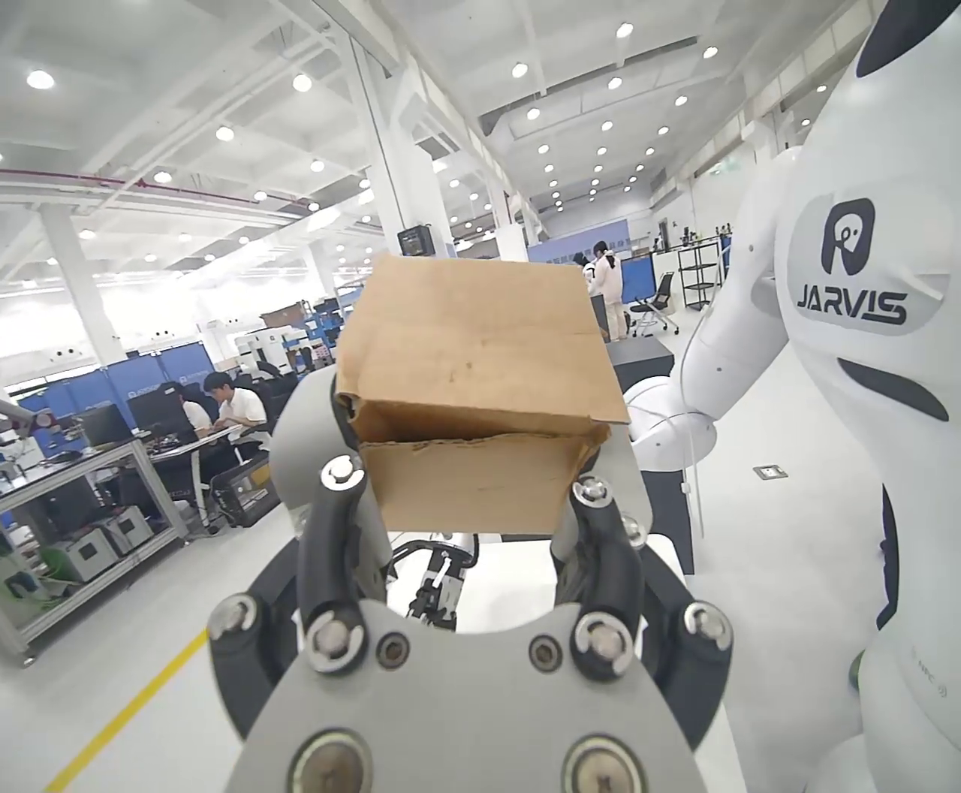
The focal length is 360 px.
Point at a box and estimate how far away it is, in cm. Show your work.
Pixel: (478, 384)
Edge pixels: (337, 391), (623, 399)
Size in pixels = √((623 - 337)² + (399 - 391)²) = 286 px
True size ≈ 7.9 cm
Distance from the camera = focal length · true size / size in pixels = 360 · 7.9 / 286 = 9.9 cm
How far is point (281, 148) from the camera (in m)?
4.936
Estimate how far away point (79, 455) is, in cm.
244.0
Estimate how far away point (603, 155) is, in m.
6.493
